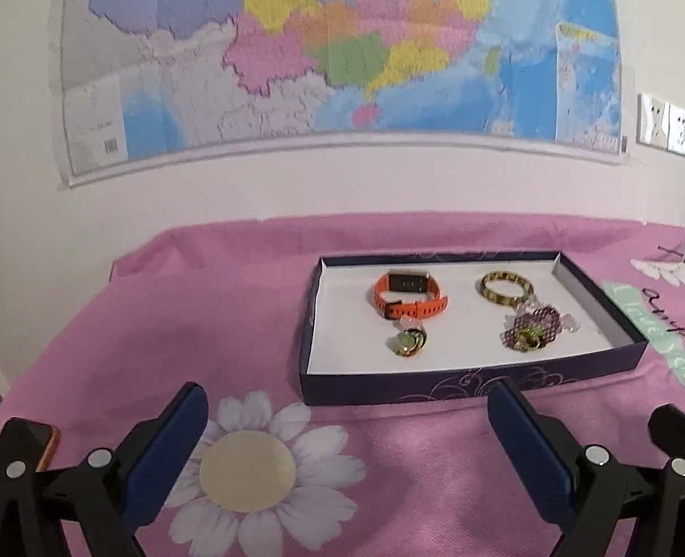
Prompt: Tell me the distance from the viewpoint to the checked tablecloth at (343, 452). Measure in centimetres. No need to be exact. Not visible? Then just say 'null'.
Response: null

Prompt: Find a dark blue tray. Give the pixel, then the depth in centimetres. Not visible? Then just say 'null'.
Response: (463, 381), 22 cm

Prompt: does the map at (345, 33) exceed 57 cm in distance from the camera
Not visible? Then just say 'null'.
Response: No.

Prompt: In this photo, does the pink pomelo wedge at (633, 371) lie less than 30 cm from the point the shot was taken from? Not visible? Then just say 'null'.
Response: null

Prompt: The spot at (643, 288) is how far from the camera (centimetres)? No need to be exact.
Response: Roughly 33 cm.

